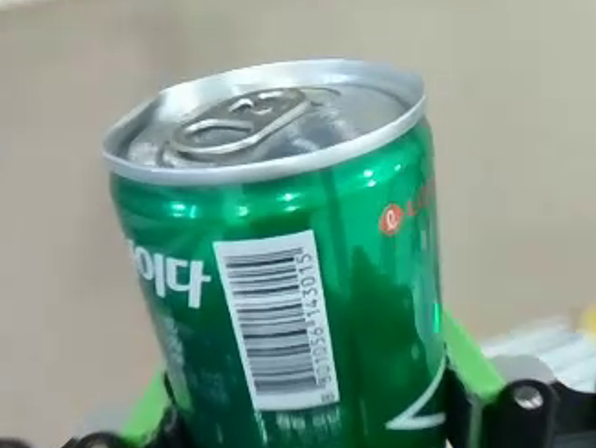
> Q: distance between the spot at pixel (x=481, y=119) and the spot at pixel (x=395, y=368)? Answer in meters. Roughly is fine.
Estimated: 0.40 m.
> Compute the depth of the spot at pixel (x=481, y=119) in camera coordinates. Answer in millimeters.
Looks like 475 mm.
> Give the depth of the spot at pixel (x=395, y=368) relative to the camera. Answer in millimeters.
I'd say 109 mm.
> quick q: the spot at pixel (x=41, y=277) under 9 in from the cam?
no
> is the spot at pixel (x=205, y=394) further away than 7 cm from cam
yes
